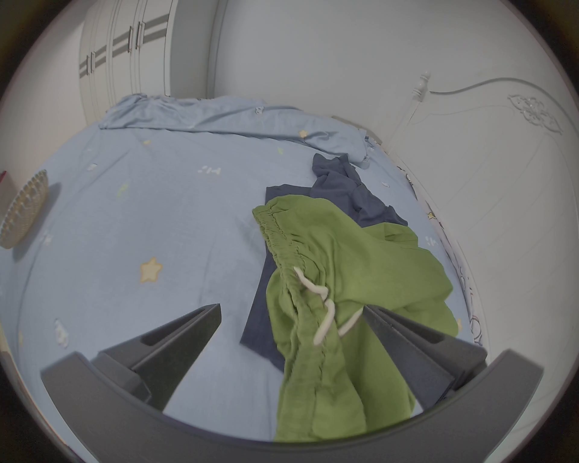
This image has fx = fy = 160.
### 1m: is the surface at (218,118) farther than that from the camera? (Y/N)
N.

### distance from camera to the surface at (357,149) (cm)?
About 50.0cm.

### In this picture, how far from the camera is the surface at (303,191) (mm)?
About 322mm.

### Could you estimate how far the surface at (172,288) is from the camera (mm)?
About 158mm.

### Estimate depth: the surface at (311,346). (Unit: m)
About 0.117m.

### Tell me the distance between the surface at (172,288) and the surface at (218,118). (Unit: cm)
About 54.5cm.

